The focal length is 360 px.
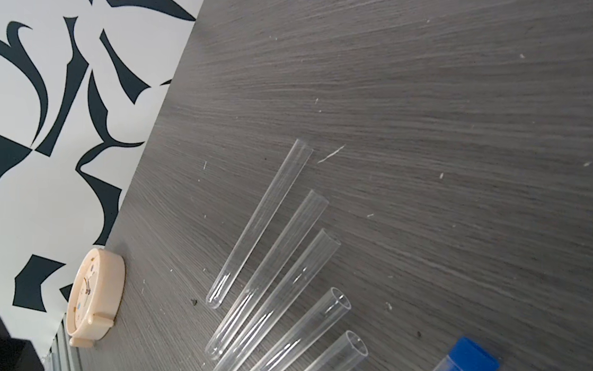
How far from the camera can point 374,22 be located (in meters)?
0.299

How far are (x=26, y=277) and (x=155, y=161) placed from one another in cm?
31.9

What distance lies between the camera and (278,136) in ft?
1.104

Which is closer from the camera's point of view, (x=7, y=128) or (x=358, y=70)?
(x=358, y=70)

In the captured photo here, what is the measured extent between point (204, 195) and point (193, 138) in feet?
0.361

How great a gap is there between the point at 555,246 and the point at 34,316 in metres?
0.749

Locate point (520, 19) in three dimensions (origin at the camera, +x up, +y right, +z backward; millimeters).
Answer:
(77, 112, -218)

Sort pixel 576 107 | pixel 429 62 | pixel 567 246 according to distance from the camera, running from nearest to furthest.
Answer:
pixel 567 246, pixel 576 107, pixel 429 62

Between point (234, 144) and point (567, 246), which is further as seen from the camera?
point (234, 144)

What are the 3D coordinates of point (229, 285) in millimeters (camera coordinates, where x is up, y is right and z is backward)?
(-82, -60, -302)

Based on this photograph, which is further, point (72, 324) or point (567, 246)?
point (72, 324)

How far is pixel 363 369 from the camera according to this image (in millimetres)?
195

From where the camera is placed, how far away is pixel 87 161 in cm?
59.4

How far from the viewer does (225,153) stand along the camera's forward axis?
0.394 metres

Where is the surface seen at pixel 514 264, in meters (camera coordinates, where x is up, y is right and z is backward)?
(-0.033, 0.093, -0.171)

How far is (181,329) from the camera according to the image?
331 millimetres

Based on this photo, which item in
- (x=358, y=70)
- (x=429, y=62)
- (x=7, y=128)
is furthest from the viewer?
(x=7, y=128)

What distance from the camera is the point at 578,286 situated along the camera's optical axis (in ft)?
0.506

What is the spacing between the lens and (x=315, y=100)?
317 mm

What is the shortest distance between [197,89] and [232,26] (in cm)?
9.2

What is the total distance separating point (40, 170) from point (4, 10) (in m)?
0.225

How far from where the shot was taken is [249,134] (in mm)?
373

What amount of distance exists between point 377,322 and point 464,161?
9.2 cm
